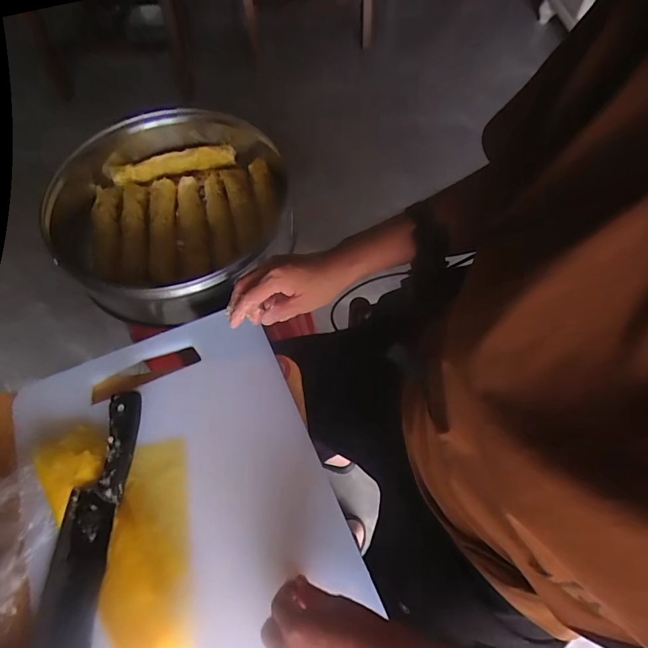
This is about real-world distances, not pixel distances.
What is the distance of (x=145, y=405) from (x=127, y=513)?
123mm

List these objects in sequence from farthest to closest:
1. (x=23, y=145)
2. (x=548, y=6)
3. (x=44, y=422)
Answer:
1. (x=548, y=6)
2. (x=23, y=145)
3. (x=44, y=422)

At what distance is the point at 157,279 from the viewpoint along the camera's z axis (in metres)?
0.652

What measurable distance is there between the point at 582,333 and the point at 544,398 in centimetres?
4.1

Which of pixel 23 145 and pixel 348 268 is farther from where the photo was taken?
pixel 23 145

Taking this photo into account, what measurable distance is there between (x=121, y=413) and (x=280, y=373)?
0.193m

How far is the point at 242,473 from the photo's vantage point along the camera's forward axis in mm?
460

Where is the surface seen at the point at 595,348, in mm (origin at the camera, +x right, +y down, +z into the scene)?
(144, 13, 210)

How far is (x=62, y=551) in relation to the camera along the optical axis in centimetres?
41.8

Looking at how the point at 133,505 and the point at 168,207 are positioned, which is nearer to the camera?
the point at 133,505

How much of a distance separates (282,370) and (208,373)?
0.318 feet

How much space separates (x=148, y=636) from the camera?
36.9 centimetres

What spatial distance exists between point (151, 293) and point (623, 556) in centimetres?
53.7

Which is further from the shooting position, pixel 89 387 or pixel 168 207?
pixel 168 207

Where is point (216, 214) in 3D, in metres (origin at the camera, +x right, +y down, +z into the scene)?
(-0.191, -0.194, 0.703)

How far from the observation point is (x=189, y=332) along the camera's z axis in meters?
0.544

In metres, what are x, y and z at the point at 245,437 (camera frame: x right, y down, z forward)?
(-0.096, 0.138, 0.483)

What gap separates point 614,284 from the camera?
0.656 feet

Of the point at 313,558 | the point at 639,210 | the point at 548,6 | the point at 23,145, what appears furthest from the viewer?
the point at 548,6

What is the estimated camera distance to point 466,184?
0.412m

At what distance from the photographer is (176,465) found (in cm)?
46.5

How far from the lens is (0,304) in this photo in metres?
1.394

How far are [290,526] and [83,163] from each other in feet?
2.392
